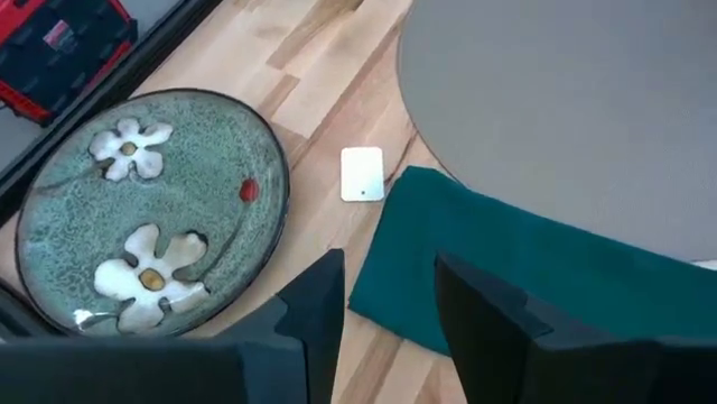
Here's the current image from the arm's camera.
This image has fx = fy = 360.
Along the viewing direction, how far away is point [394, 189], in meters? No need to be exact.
Approximately 0.28 meters
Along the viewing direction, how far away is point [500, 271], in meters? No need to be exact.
Approximately 0.26 meters
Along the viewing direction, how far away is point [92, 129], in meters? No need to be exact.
Approximately 0.31 meters
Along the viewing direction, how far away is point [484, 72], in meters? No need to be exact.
Approximately 0.34 meters
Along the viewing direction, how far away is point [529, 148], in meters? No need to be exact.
Approximately 0.30 meters
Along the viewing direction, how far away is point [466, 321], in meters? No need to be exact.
Approximately 0.08 meters
